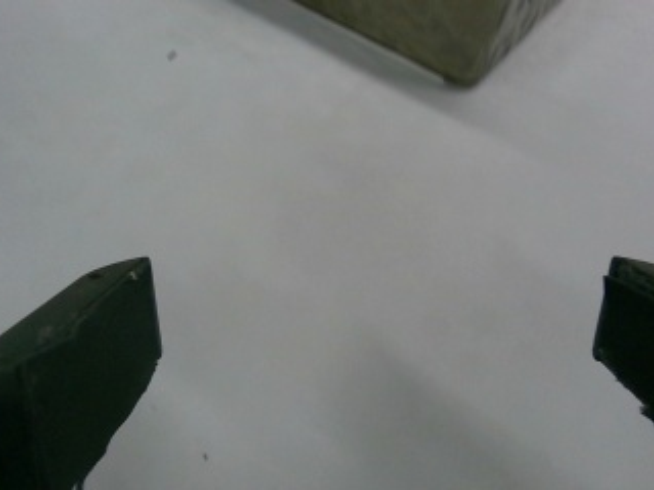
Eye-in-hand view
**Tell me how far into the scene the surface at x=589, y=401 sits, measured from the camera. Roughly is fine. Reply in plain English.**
Approximately 5 inches.

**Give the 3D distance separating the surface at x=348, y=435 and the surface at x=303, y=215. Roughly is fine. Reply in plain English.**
Best guess: 3 inches.

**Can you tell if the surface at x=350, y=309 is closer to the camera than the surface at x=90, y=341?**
No

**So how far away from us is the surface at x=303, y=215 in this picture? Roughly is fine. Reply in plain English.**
Approximately 7 inches.

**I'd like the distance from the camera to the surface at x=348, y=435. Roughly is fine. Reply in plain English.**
Approximately 5 inches.

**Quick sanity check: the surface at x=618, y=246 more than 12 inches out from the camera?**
No

